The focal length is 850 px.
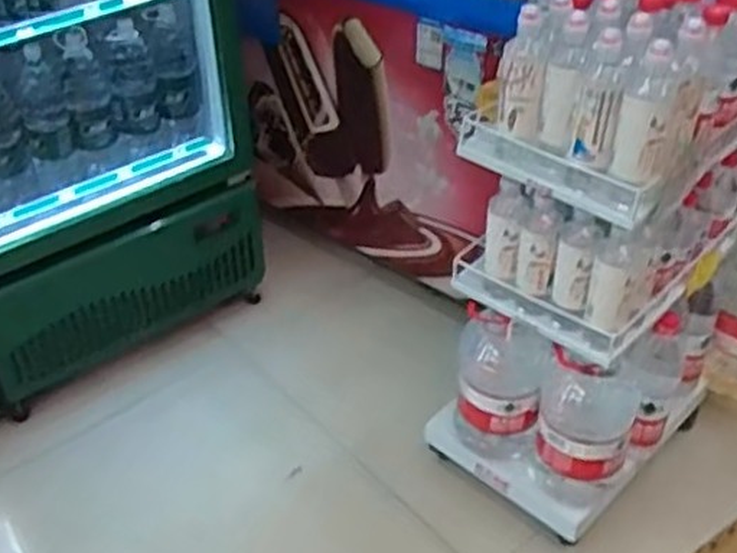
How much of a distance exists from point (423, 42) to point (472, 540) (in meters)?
0.957

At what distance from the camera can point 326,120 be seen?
2025mm

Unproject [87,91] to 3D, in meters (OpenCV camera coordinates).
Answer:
(-0.577, -0.380, 1.699)

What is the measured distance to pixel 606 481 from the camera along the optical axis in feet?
4.963

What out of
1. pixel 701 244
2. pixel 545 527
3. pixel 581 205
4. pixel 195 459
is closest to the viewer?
pixel 581 205

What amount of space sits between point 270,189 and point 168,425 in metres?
0.683

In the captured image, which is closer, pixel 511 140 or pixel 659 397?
pixel 511 140

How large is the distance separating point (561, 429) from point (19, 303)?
1.069 m

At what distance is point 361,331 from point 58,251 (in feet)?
2.359

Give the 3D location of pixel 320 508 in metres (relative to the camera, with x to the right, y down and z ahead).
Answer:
(-0.097, 0.461, 1.708)

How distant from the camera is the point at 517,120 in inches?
49.05

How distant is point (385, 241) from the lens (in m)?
2.051

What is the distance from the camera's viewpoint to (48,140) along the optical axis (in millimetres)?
1713

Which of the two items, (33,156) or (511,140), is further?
(33,156)

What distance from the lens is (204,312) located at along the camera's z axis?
199.8 centimetres

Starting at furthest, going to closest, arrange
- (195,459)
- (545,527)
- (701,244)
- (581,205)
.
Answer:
(195,459)
(545,527)
(701,244)
(581,205)

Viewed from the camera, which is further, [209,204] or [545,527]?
[209,204]

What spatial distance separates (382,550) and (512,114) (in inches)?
33.62

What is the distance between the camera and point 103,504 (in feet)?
5.624

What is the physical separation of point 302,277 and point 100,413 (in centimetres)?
63.8

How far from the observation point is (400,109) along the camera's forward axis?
6.060 feet

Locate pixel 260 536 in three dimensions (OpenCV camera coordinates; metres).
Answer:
(-0.218, 0.519, 1.709)

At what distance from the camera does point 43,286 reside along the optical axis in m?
1.697
